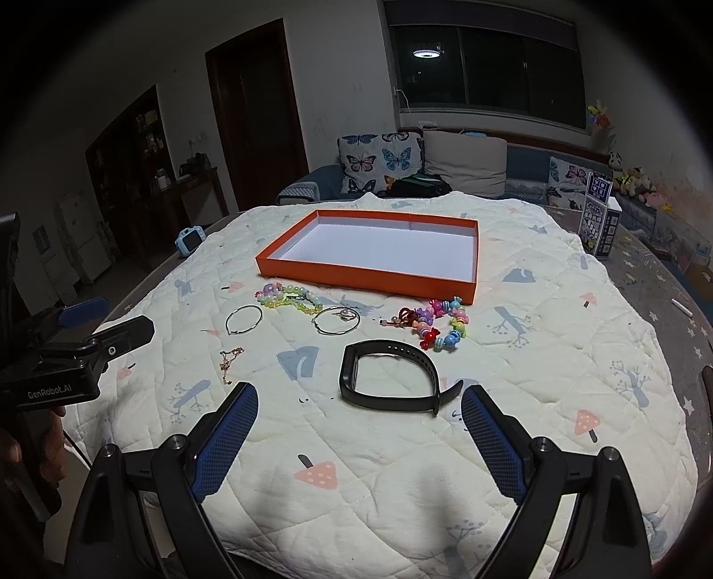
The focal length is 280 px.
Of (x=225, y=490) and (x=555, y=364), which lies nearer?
(x=225, y=490)

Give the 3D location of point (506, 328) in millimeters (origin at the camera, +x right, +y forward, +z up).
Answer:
(148, 244, -20)

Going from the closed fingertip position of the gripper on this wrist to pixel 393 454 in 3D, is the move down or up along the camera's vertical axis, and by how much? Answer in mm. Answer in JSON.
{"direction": "down", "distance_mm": 64}

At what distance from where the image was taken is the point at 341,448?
0.177 m

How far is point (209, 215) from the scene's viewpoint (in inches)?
103.87

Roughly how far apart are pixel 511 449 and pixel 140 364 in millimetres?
386

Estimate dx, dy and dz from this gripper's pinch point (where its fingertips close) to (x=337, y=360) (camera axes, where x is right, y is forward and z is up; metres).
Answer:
(-0.020, 0.117, -0.011)

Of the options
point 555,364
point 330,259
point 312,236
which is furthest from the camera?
point 312,236

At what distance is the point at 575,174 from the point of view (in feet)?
4.480

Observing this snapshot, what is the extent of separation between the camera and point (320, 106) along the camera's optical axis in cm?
176.3

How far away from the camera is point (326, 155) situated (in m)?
2.037

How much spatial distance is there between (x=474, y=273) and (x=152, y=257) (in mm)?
3308

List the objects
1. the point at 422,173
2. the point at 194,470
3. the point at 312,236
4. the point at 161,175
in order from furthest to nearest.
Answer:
the point at 161,175, the point at 422,173, the point at 312,236, the point at 194,470

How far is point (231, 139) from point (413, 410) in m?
2.808

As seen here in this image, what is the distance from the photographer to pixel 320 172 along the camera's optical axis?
1.760 meters

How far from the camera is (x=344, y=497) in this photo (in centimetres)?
14.6

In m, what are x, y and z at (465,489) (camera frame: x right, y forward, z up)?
(0.069, 0.138, -0.116)

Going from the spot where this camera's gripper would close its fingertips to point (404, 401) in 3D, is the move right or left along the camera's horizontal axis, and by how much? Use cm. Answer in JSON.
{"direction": "right", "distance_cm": 3.3}

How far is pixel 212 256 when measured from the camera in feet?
1.606

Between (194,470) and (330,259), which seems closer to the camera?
(194,470)

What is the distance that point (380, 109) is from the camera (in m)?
1.717

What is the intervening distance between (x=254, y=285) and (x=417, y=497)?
1.093 feet

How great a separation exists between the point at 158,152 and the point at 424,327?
3.598 meters

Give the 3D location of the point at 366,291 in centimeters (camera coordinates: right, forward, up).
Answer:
(1.1, 33.0, 2.0)

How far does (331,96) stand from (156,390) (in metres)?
2.306

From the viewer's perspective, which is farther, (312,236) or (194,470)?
(312,236)

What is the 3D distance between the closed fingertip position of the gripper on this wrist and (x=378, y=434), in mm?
78
